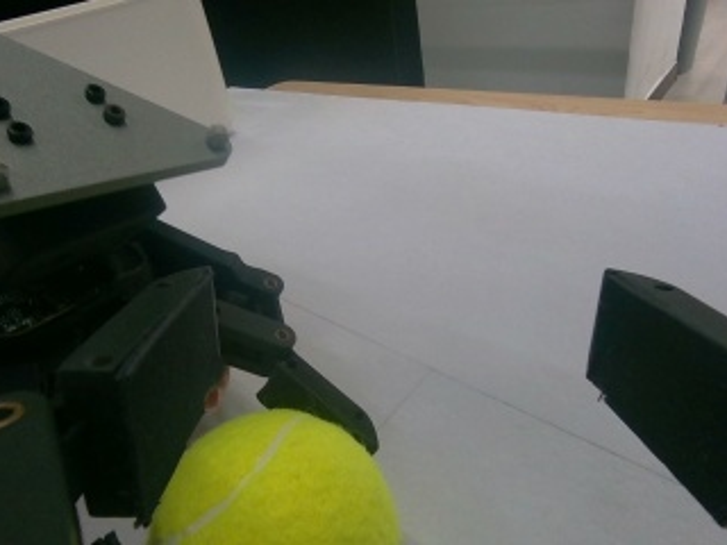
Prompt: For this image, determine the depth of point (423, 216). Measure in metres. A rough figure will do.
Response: 0.32 m

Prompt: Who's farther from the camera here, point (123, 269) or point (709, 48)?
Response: point (709, 48)

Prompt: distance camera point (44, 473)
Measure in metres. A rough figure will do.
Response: 0.05 m

